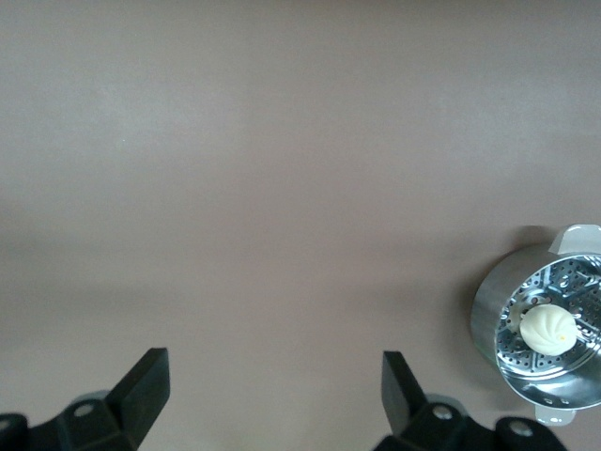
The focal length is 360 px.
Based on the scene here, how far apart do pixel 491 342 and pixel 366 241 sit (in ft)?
0.77

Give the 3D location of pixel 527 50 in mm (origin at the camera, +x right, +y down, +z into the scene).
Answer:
(325, -256, 520)

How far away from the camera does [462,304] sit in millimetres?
587

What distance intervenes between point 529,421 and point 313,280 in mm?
481

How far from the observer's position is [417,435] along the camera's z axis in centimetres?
9.5

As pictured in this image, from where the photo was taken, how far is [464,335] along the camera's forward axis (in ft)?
1.96

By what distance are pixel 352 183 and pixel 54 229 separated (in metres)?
0.46

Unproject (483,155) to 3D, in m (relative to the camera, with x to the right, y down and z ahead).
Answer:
(0.272, -0.108, 0.545)

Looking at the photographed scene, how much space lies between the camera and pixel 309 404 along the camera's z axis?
2.016ft

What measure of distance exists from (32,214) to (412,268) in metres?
0.59

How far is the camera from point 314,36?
513mm

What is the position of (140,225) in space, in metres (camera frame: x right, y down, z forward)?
(-0.250, -0.002, 0.556)

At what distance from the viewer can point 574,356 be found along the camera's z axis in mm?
595

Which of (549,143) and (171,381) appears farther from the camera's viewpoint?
(171,381)

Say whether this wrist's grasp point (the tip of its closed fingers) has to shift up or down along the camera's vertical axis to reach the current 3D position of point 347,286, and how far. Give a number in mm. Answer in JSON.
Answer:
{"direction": "down", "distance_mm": 34}

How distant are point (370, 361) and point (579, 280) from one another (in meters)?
0.36

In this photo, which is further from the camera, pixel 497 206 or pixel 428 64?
pixel 497 206

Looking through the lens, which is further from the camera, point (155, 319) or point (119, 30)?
point (155, 319)

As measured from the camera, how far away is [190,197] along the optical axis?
0.55 m

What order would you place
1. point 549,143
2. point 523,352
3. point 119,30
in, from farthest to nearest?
point 523,352
point 549,143
point 119,30

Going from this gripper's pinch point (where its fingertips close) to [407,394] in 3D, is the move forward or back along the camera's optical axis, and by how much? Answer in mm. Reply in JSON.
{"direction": "back", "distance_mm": 49}

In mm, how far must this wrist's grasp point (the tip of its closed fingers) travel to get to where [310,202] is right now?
402

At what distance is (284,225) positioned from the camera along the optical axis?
0.56 metres

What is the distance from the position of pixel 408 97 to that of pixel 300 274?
1.022 feet

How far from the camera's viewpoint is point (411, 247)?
568 mm

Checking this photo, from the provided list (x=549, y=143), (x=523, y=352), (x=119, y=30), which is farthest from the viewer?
(x=523, y=352)

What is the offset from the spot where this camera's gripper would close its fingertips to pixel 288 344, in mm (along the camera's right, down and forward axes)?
(-12, 132, 430)
